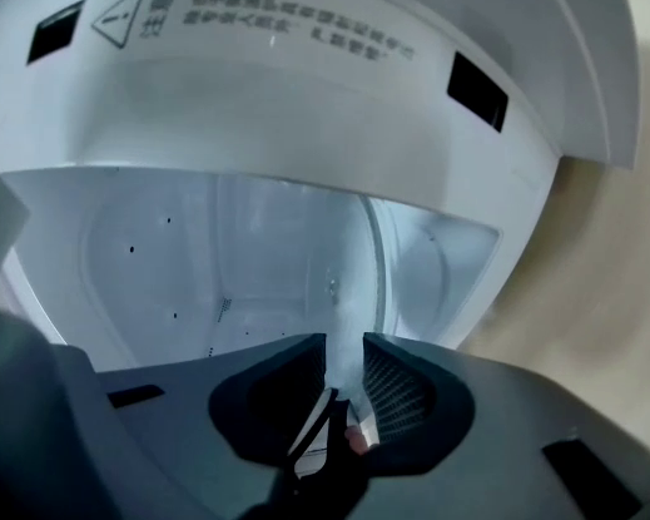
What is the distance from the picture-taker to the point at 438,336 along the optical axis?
0.272ft

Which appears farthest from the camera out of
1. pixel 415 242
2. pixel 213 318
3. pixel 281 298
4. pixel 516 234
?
pixel 281 298

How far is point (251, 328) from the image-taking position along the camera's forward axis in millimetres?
336

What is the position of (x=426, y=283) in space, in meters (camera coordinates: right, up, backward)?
(0.054, -0.014, -0.094)

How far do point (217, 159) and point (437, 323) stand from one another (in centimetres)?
10.6

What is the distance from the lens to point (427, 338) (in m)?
0.10

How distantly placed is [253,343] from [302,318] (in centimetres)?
10.2

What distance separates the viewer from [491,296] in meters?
0.07

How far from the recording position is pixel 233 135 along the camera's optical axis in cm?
2.8

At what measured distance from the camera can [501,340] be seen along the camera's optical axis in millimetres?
82

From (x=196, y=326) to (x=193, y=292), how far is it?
1.93 inches

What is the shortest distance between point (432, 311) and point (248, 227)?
29.1cm

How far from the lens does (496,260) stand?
5.9 centimetres

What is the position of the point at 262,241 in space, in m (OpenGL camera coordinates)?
(-0.108, 0.031, -0.319)

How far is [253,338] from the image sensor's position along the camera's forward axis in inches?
12.69

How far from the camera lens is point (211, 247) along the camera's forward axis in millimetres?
278

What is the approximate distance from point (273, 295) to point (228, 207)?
0.19 metres

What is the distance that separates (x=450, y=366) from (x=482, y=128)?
81 mm

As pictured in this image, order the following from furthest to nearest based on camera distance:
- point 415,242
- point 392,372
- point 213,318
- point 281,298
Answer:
1. point 281,298
2. point 213,318
3. point 415,242
4. point 392,372

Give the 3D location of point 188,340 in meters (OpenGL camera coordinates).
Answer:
(-0.182, -0.109, -0.219)

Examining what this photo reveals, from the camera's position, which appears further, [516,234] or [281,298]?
[281,298]

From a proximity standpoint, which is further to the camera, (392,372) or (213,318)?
(213,318)

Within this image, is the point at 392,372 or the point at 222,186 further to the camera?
the point at 222,186
